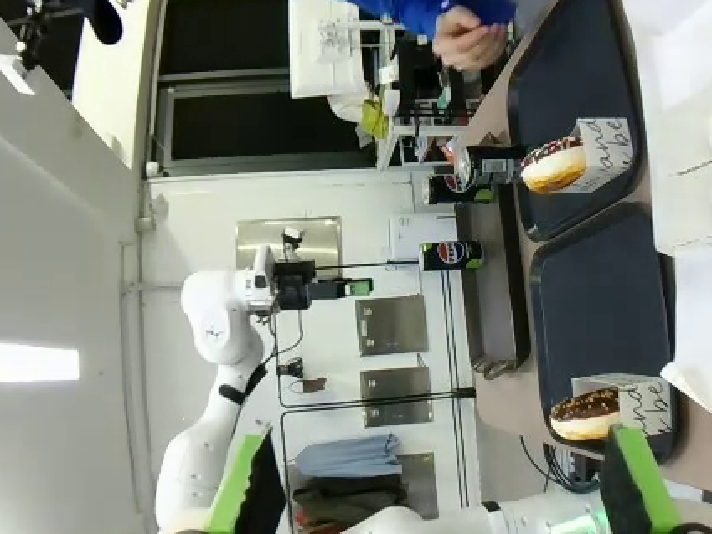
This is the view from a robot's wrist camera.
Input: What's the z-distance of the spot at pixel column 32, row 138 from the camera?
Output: Approximately 2.60 metres
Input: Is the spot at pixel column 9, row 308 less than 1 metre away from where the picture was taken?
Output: Nope
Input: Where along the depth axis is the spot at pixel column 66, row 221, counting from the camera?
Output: Approximately 2.94 metres
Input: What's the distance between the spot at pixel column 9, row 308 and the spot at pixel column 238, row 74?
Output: Approximately 2.24 metres
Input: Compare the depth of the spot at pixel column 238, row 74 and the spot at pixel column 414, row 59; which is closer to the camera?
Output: The spot at pixel column 414, row 59
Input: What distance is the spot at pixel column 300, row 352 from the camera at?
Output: Approximately 3.56 metres
